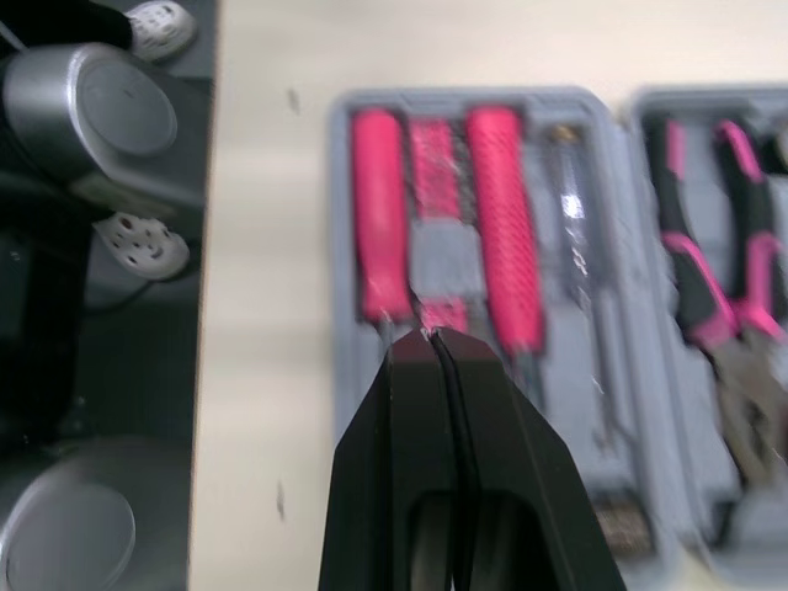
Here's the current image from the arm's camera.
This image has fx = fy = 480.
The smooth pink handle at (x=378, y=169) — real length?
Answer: approx. 8.8 cm
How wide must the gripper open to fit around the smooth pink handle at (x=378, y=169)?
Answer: approx. 2.0 cm
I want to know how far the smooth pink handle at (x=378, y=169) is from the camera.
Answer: approx. 19.3 cm
